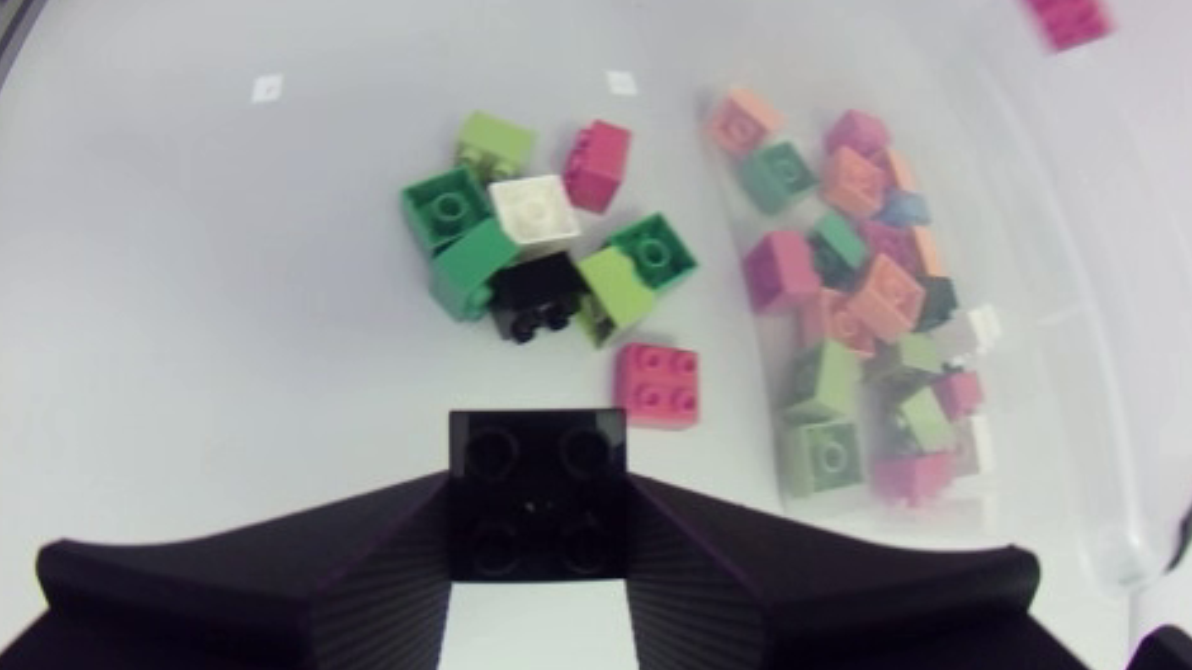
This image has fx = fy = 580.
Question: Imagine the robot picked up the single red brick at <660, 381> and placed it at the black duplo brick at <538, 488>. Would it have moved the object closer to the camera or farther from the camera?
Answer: Closer

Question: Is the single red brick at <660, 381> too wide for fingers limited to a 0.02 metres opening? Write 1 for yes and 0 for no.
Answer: 1

